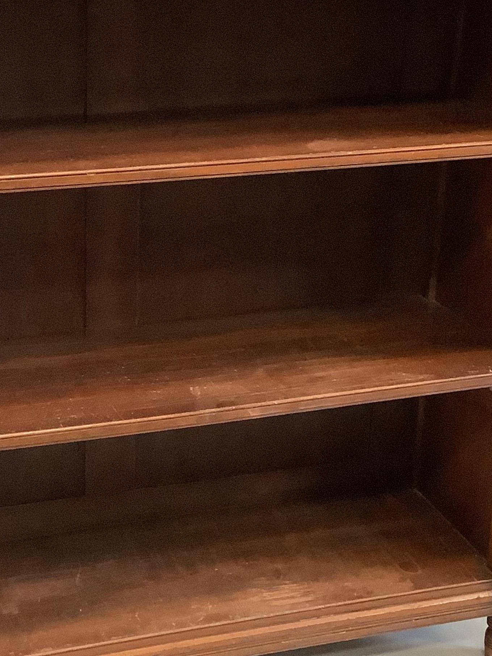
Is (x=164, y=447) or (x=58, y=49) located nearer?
(x=58, y=49)

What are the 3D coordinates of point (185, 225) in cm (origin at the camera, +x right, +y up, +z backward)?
(-11, 18, -217)

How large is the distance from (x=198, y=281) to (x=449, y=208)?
49 centimetres

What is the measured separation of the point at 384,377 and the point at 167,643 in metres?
0.57

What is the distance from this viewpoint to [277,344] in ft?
7.18

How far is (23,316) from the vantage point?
6.98ft

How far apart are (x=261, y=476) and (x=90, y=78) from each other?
0.90 meters

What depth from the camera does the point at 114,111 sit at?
202cm

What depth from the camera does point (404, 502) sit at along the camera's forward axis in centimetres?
250

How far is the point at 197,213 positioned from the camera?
2171 mm

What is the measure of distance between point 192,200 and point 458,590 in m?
0.84

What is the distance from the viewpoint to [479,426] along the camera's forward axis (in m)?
2.30

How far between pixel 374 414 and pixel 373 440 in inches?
2.6

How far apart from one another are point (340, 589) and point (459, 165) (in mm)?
795

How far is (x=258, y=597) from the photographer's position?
2170 mm

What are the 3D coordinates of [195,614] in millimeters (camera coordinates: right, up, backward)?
(-89, -490, -2112)

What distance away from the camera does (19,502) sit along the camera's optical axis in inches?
90.4

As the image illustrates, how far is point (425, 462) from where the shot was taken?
252cm

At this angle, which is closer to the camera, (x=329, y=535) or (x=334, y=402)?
(x=334, y=402)

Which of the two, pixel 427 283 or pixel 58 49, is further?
pixel 427 283

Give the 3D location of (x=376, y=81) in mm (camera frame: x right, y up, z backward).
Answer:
(233, 444, -2177)
